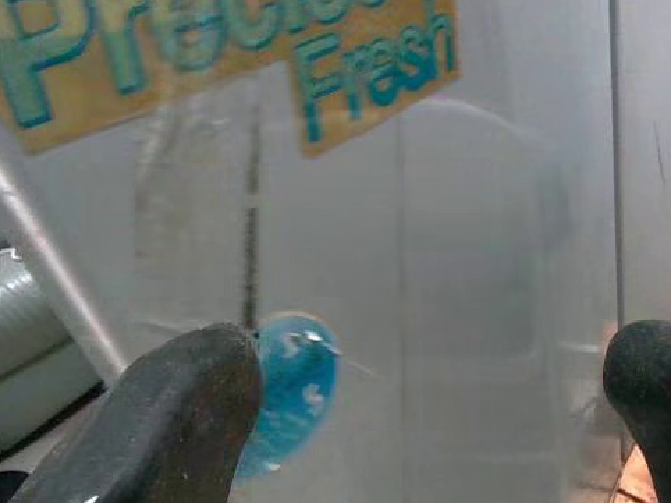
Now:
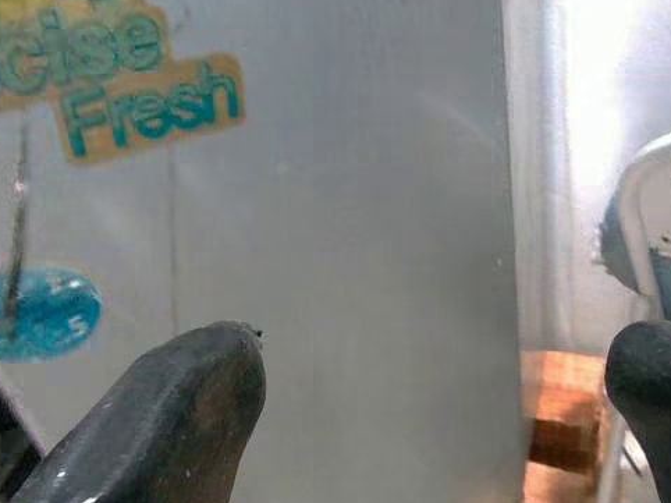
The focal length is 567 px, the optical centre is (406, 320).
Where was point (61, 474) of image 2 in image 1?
on the gripper
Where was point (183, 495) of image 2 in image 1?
on the gripper
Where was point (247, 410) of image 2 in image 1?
on the gripper
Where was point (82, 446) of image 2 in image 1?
on the gripper
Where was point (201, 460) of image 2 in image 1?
on the gripper
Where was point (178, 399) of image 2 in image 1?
on the gripper
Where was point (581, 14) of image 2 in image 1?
out of view
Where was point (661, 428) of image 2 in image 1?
on the gripper
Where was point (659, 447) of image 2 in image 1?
on the gripper
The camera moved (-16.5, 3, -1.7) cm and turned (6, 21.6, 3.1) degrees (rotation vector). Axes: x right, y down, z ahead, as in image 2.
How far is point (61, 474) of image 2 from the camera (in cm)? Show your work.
Match in image 1: it moves with the camera, so can't triangulate
Depth by eye ~ 6.0 cm
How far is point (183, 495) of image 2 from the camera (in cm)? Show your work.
Match in image 1: it moves with the camera, so can't triangulate
Depth by eye ~ 7.0 cm
